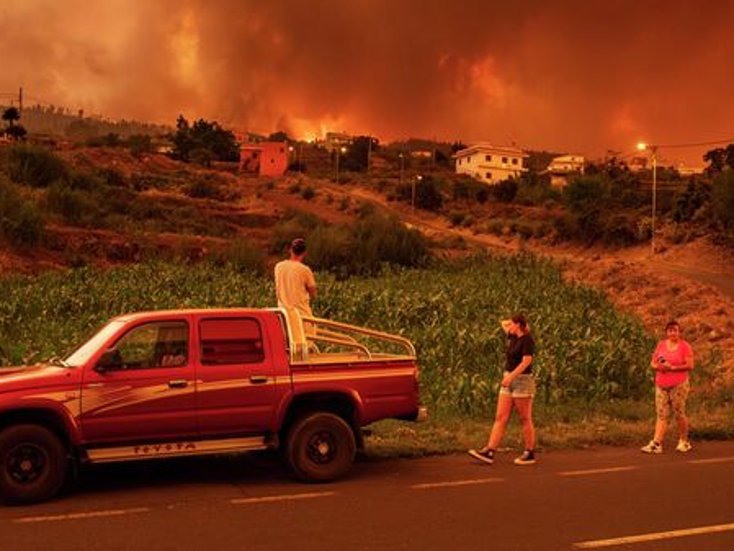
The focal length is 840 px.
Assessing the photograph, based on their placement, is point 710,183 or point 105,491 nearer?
point 105,491

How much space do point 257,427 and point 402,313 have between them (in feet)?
49.9

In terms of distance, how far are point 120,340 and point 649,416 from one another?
967cm

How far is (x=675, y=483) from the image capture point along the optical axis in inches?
379

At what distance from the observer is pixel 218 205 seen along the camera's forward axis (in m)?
69.9

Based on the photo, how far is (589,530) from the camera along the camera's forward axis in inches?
293

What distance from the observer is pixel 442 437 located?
12114 millimetres

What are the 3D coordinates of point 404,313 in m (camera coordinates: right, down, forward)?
(1.08, 1.09, 24.18)

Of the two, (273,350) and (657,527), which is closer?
(657,527)

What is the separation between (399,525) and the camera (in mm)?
7541

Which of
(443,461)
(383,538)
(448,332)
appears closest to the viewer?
(383,538)

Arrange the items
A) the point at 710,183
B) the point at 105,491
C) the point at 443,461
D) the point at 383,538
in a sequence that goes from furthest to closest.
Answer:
the point at 710,183 > the point at 443,461 > the point at 105,491 > the point at 383,538

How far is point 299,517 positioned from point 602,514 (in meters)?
2.89

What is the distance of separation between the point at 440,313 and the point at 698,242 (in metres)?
23.8

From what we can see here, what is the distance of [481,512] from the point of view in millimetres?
8066

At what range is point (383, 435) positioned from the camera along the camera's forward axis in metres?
12.2

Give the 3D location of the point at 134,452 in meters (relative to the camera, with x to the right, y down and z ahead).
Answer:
(-2.42, 1.84, 8.66)

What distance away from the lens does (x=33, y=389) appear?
8.30 meters

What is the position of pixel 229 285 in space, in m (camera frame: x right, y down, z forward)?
(-4.82, 0.34, 29.25)

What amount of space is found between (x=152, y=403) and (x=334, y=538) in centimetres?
270

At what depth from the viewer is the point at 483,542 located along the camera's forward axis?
7005 mm

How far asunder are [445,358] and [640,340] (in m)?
5.80

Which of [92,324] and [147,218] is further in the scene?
[147,218]
